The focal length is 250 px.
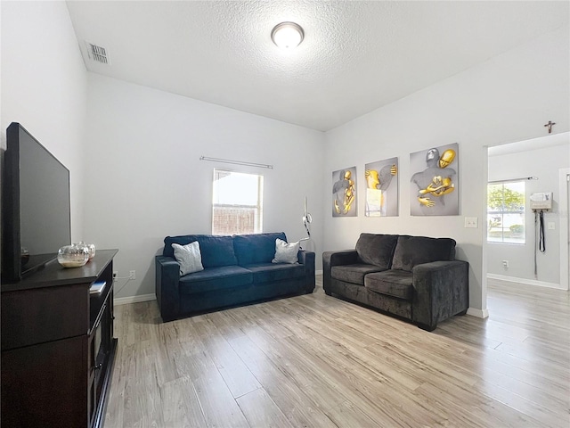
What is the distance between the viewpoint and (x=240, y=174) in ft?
14.0

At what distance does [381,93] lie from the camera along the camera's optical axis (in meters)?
3.64

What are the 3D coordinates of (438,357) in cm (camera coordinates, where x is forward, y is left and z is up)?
(206, -126, -117)

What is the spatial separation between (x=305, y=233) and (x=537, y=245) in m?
4.15

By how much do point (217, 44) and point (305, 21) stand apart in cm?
94

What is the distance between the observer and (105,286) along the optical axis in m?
1.76

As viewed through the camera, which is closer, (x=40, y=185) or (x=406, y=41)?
(x=40, y=185)

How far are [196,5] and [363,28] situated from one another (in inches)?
60.6

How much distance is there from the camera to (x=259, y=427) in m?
1.35

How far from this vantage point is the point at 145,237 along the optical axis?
348cm

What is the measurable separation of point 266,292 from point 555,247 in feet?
16.4

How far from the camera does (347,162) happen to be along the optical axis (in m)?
4.71

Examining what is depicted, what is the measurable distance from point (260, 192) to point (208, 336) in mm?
2622

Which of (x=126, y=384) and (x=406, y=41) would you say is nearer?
(x=126, y=384)

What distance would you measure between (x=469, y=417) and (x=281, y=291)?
2.42 meters

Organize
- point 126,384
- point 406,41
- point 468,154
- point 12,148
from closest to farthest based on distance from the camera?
point 12,148, point 126,384, point 406,41, point 468,154

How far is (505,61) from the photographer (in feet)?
9.03

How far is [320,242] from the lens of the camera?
5.19m

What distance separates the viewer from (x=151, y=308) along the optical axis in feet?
10.4

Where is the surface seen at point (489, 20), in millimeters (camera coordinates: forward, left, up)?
(2297, -1870, 1772)

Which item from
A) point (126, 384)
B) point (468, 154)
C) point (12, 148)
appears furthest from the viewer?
point (468, 154)

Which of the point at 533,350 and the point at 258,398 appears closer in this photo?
the point at 258,398

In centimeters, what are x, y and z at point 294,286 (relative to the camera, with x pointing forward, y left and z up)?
(370, -14, -107)
